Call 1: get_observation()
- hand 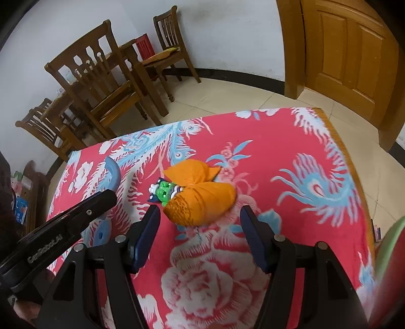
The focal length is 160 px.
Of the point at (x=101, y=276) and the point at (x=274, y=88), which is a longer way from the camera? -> the point at (x=274, y=88)
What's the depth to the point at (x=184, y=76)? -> 1743 millimetres
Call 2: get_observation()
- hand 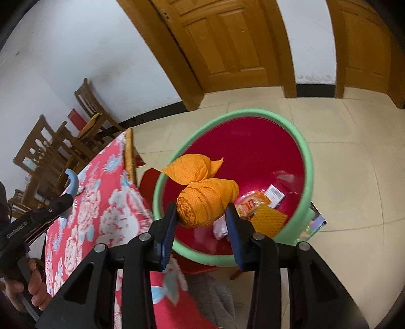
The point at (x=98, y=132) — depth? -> 1943 millimetres
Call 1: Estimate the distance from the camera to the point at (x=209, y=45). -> 1125 millimetres
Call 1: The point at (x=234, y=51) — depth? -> 1026 millimetres
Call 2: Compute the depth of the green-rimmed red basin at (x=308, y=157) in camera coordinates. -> 156 millimetres
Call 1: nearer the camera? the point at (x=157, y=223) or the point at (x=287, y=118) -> the point at (x=157, y=223)
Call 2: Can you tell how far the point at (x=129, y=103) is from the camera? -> 1516 millimetres
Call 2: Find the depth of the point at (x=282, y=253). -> 65 millimetres
